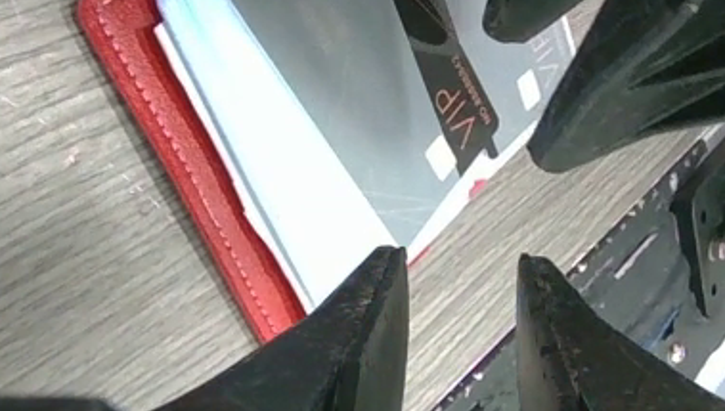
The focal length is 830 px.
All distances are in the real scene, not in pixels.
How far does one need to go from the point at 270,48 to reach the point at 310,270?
0.176 feet

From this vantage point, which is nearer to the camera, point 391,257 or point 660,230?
point 391,257

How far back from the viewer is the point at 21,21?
0.163m

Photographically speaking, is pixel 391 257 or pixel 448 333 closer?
pixel 391 257

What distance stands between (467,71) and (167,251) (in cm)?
10.1

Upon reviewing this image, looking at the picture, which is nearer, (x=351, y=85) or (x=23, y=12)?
(x=23, y=12)

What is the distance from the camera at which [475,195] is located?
0.264m

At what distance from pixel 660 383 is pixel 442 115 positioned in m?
0.156

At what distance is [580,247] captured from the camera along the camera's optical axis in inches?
12.25

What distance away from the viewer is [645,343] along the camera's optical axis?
0.350 metres

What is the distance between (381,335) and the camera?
0.116 meters

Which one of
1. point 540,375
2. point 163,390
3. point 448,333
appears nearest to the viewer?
point 540,375

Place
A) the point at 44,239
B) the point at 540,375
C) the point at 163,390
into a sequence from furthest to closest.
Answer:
the point at 163,390 > the point at 44,239 > the point at 540,375

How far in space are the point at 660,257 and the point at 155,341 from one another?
0.810ft

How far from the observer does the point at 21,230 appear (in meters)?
0.167

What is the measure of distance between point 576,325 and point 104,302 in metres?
0.110

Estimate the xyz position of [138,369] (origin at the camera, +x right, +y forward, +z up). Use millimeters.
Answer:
(-47, 187, -35)

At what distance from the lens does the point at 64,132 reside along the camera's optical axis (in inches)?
6.71

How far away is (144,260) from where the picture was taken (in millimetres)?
185

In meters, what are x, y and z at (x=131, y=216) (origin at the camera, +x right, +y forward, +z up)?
(-0.048, 0.182, -0.002)

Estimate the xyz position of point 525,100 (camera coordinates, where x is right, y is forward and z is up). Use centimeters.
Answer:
(5.2, 25.9, 3.4)

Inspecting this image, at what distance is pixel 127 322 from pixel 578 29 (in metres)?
0.177

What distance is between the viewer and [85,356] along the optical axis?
7.02 inches
